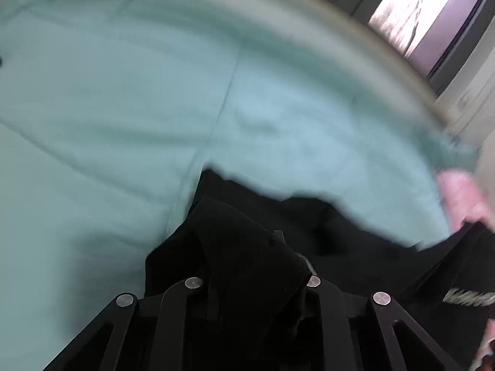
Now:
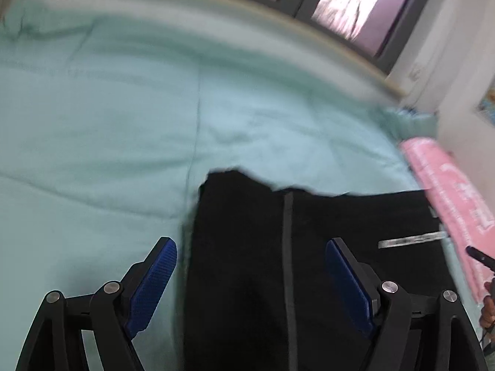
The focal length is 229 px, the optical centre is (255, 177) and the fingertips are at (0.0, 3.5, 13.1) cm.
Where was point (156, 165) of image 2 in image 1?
[164, 141]
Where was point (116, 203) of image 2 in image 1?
[101, 172]
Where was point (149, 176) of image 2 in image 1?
[149, 149]
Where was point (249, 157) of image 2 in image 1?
[273, 152]
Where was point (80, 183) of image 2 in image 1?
[73, 145]
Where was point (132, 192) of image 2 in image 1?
[123, 163]
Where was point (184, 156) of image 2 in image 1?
[198, 137]
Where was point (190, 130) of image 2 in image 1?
[213, 111]
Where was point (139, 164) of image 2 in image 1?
[141, 134]
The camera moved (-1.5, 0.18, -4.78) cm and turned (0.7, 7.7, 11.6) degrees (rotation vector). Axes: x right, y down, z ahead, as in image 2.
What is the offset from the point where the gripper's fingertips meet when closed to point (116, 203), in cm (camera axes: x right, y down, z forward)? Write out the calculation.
Same point in image 1: (101, 172)
Lens distortion: large, but it has little effect on this depth
Without the rotation = (101, 172) rotated by (-0.7, -7.7, -11.6) degrees = (54, 212)
Shift in x = 54 − 116 = -62 px
Pixels from centre = 54 − 255 = -201 px
Depth = (focal length × move right − pixels from centre × move ahead) ÷ shift = (229 × (-1.5) − (-201) × (-4.78)) ÷ (-62) = (-343.5 − 960.78) ÷ (-62) = -1304.28 ÷ (-62) = 21.0 cm
Right of the camera ≈ -14.8 cm
Down from the camera ≈ 2.8 cm
Offset = (right, down, depth) − fingertips = (-14.8, 2.8, 21.0) − (0.0, 3.5, 13.1) = (-14.8, -0.7, 7.9) cm
Would closing now pinch that exact spot? no
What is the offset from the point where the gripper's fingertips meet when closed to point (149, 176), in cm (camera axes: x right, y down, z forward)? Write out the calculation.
Same point in image 1: (149, 149)
Lens distortion: small
Without the rotation = (149, 149) rotated by (-0.7, -7.7, -11.6) degrees = (106, 177)
Shift in x = 106 − 149 = -43 px
Pixels from centre = 106 − 255 = -149 px
Depth = (focal length × move right − pixels from centre × move ahead) ÷ shift = (229 × (-1.5) − (-149) × (-4.78)) ÷ (-43) = (-343.5 − 712.22) ÷ (-43) = -1055.72 ÷ (-43) = 24.6 cm
Right of the camera ≈ -12.3 cm
Down from the camera ≈ -0.1 cm
Offset = (right, down, depth) − fingertips = (-12.3, -0.1, 24.6) − (0.0, 3.5, 13.1) = (-12.3, -3.6, 11.5) cm
Would closing now pinch that exact spot? no
